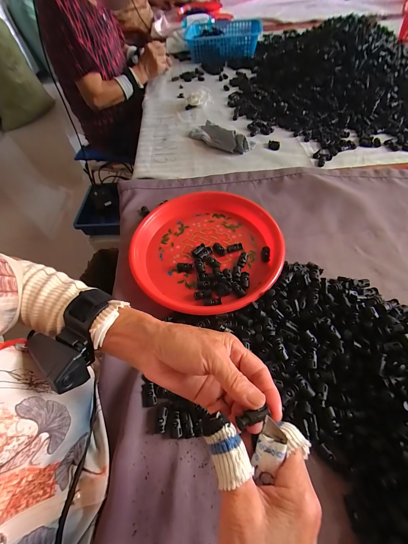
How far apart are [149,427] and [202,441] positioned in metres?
0.067

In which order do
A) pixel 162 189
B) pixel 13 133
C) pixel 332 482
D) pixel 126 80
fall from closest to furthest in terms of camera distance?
1. pixel 332 482
2. pixel 162 189
3. pixel 126 80
4. pixel 13 133

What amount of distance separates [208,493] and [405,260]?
0.433 m

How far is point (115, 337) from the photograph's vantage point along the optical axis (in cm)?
22.9

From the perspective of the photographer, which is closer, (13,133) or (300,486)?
(300,486)

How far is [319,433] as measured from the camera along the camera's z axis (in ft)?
0.876

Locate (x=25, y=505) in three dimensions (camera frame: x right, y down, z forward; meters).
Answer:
(-0.147, 0.193, 0.194)

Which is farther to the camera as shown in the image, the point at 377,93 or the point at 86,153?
the point at 86,153

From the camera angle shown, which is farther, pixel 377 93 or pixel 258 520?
pixel 377 93

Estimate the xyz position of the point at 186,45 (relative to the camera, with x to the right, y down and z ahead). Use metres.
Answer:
(-0.071, -0.942, 0.978)

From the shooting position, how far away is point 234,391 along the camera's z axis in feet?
0.617

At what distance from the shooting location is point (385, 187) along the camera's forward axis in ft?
1.623

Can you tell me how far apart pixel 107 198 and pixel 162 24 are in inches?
42.60

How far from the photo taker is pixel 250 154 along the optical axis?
582 mm

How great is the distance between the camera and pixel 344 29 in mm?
692

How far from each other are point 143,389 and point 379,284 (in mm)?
387

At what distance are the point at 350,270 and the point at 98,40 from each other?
991mm

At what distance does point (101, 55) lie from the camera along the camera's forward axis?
2.604 feet

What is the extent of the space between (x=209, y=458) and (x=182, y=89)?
3.503 feet

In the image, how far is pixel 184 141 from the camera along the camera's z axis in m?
0.643

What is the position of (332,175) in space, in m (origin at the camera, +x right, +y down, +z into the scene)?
(0.279, -0.211, 0.513)

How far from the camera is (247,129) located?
0.643m

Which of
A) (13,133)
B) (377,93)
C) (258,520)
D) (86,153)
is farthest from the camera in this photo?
(13,133)
